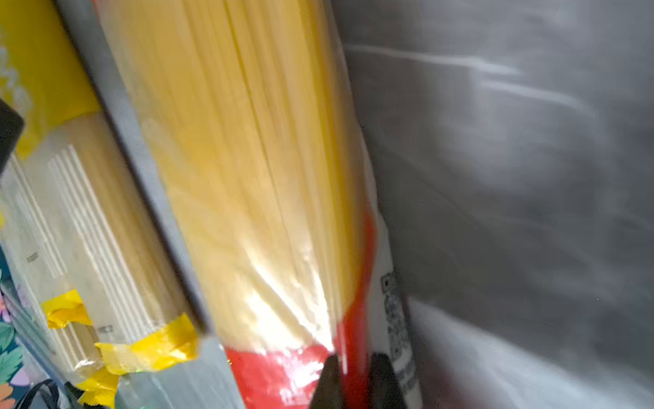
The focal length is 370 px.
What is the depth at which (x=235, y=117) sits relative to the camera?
0.277ft

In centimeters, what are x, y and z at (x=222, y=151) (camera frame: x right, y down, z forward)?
(-2.5, -1.2, 9.0)

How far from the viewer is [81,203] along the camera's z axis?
193 millimetres

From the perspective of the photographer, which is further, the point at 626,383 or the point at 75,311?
the point at 75,311

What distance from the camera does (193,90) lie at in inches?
3.53

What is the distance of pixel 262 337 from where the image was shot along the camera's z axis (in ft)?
0.34

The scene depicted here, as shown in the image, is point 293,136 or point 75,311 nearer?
point 293,136

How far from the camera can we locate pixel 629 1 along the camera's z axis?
5.8 cm

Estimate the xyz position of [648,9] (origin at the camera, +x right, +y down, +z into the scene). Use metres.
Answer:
(0.056, -0.032, 0.057)

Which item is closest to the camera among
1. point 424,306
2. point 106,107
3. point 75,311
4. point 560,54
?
point 560,54

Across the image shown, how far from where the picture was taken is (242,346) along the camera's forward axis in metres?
0.11

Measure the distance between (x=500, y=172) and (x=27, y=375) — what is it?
29.34 inches

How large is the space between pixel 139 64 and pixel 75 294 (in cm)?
20.9

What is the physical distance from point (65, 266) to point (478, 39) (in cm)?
27.2

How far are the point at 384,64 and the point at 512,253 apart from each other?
54 mm

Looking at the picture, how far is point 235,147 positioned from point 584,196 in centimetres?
7.8

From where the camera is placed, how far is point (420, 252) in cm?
10.5

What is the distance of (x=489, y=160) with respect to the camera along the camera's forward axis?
8.4 centimetres

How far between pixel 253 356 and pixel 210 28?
81mm

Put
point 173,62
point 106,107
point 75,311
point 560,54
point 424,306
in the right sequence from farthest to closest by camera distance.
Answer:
point 75,311 → point 106,107 → point 424,306 → point 173,62 → point 560,54

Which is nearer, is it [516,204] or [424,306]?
[516,204]

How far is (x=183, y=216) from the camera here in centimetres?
11.0

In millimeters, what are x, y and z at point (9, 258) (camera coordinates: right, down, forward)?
(-257, 39, 328)
